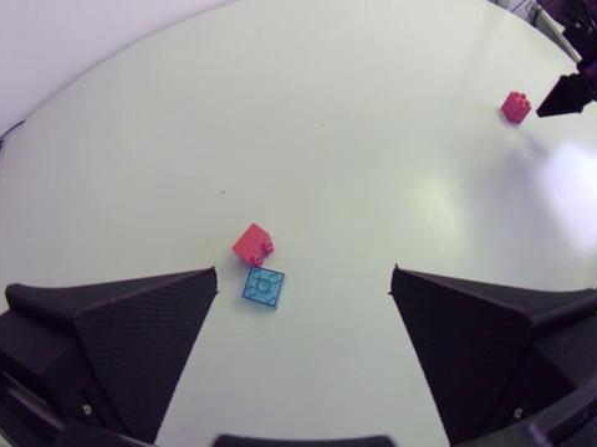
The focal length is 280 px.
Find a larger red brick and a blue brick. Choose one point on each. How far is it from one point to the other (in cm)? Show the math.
Larger red brick: pixel (515, 106), depth ≈ 32.3 cm
Blue brick: pixel (263, 288), depth ≈ 23.9 cm
Difference across the image ≈ 42.5 cm
Depth difference = 32.3 - 23.9 = 8.4 cm
Total distance = √(difference across the image² + depth difference²) = √(42.5² + 8.4²) = 43.3 cm
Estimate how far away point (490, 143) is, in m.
0.327
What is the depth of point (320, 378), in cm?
21.8
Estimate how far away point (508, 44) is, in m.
0.466
